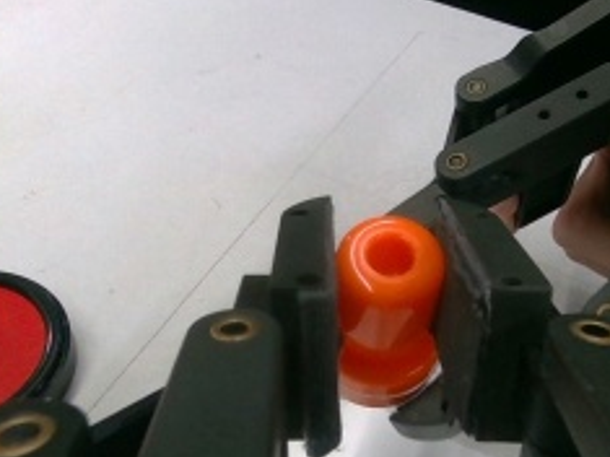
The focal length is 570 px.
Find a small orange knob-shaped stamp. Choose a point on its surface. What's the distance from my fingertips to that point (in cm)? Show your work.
Where the fingertips would meet: pixel (370, 277), depth ≈ 10.8 cm
Small orange knob-shaped stamp: pixel (388, 253), depth ≈ 10.2 cm
Forward = object depth - fingertip depth = 10.2 - 10.8 = -0.6 cm
Right of the fingertips ≈ 0.3 cm
Down from the fingertips ≈ -0.4 cm
Total distance = √(forward² + right² + down²) = √((-0.6)² + 0.3² + (-0.4)²) = 0.8 cm
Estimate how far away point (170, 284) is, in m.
0.217
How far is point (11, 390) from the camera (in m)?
0.166
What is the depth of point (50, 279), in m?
0.210
